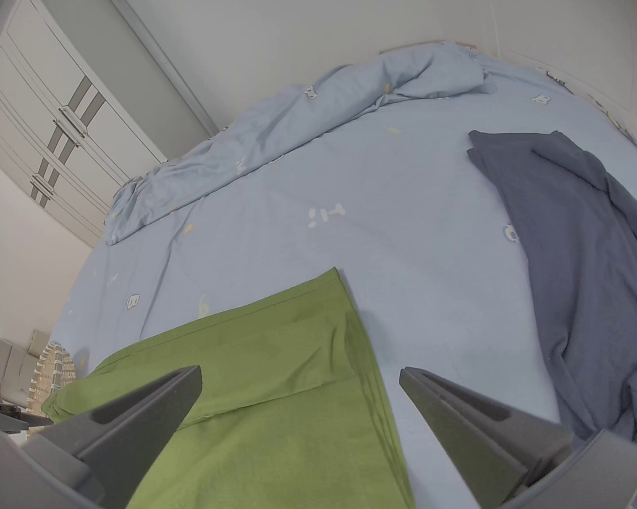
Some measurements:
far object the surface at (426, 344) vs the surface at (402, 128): the surface at (402, 128)
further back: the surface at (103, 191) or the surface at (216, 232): the surface at (103, 191)
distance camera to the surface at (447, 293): 16.9 centimeters
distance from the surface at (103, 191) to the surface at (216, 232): 147.3 centimeters
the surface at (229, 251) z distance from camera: 30.3 centimeters
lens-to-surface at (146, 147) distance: 86.2 centimeters
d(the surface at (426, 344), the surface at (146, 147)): 135.7 centimeters
